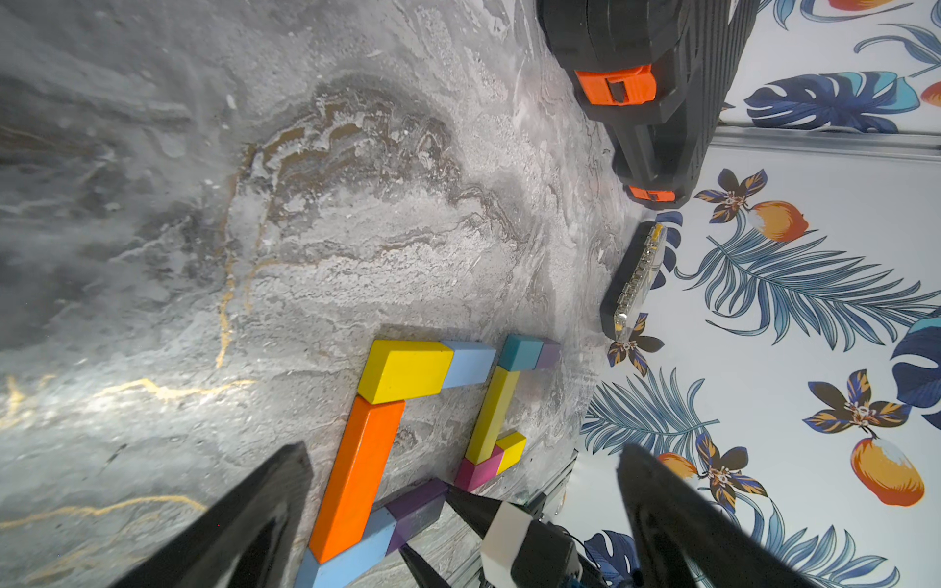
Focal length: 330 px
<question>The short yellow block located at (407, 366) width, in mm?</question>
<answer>Approximately 33 mm.</answer>
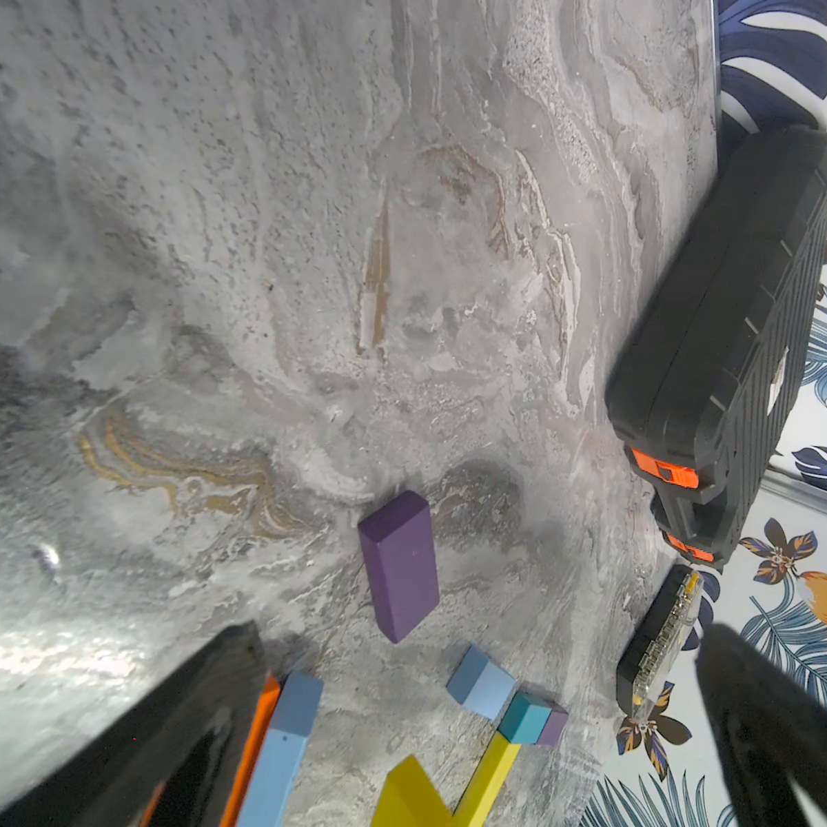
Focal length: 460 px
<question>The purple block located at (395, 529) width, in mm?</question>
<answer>Approximately 32 mm.</answer>
